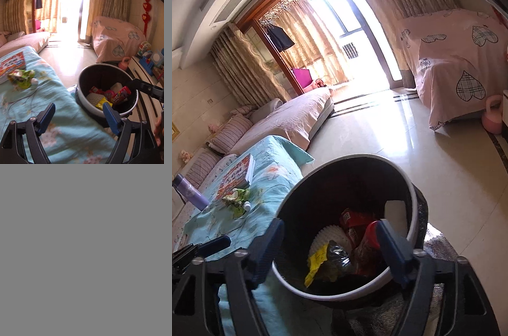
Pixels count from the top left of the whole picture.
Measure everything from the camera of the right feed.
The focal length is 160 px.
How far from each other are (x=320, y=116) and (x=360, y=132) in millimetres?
587

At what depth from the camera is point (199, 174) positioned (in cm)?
155.6

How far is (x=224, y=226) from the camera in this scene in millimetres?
329

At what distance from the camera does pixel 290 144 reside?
776mm

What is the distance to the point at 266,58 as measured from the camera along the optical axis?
2.067 meters

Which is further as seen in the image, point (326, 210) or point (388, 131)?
point (388, 131)

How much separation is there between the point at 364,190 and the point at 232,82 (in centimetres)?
313.6

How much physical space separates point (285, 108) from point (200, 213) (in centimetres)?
155.6

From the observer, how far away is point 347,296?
106 millimetres

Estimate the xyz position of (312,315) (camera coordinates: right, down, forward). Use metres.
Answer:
(-0.033, 0.201, 0.151)

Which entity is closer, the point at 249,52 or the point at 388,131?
the point at 388,131

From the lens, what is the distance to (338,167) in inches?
10.39

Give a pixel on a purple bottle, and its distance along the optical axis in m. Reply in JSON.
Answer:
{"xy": [189, 192], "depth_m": 0.431}

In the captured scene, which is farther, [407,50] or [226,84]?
[226,84]

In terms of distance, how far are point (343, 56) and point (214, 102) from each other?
265.5 cm

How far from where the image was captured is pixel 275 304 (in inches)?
5.21

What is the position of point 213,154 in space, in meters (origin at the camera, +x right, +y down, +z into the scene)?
(-1.844, -0.239, 1.857)

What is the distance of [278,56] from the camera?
6.184ft
